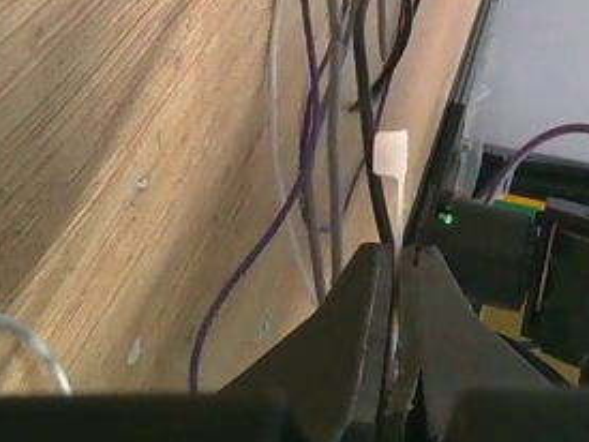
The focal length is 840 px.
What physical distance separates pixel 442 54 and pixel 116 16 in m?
0.373

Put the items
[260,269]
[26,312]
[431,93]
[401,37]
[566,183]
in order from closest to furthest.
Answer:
[26,312]
[260,269]
[401,37]
[431,93]
[566,183]

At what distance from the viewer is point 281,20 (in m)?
0.209

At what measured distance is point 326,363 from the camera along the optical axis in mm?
90

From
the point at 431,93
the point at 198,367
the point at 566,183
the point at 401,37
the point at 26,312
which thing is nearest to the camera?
the point at 26,312

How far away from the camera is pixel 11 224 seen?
0.403 feet

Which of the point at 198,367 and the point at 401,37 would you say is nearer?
the point at 198,367

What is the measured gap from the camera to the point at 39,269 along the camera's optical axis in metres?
0.132

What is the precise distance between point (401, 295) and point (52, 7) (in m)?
0.063

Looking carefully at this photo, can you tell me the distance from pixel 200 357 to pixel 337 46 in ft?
0.345

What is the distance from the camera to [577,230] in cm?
47.8

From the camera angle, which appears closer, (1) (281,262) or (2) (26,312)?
(2) (26,312)

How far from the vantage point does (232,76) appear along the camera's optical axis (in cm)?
18.9

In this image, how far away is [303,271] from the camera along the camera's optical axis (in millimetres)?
281

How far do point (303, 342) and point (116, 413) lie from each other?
63mm

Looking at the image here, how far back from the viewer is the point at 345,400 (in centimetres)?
8.0

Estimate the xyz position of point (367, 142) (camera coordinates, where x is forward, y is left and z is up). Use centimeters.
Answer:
(33.2, -2.9, 3.1)

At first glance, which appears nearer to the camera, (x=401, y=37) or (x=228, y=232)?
(x=228, y=232)

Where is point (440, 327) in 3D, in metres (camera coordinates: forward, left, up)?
(0.100, -0.018, -0.013)

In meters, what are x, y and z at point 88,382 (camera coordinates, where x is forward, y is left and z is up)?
(0.155, 0.036, -0.028)

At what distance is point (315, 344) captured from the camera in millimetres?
97

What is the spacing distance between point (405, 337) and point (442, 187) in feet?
1.433
